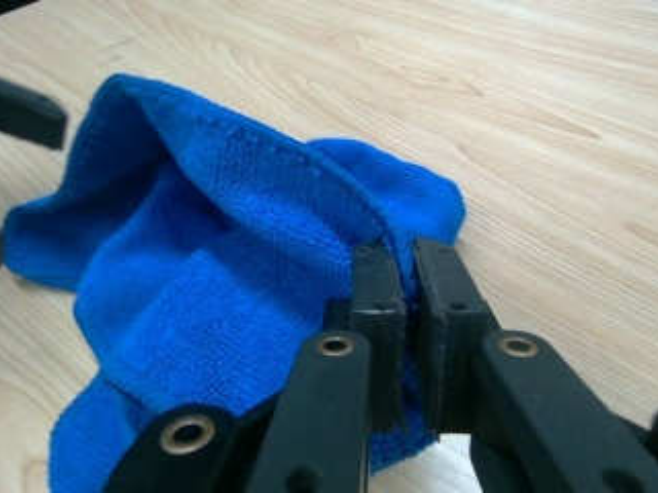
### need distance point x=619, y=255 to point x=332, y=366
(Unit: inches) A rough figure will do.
7 in

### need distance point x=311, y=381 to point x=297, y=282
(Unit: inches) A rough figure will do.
3 in

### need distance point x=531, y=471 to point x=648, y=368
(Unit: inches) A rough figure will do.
5 in

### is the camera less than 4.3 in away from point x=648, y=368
nope

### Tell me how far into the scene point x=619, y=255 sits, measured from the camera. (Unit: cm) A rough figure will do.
18 cm

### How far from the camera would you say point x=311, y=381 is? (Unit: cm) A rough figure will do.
6 cm

